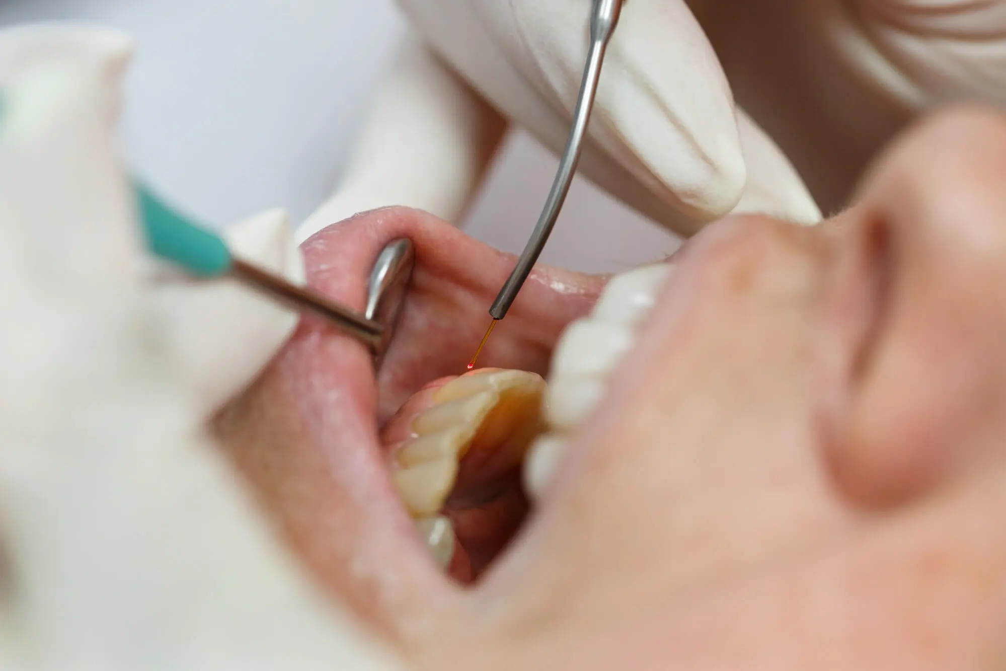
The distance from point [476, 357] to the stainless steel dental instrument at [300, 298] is 70 millimetres.
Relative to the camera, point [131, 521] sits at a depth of 165 millimetres.
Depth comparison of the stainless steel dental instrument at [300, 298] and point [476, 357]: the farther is point [476, 357].
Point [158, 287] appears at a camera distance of 172 millimetres.
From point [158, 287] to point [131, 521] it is 29 millimetres.
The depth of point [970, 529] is 166 millimetres.
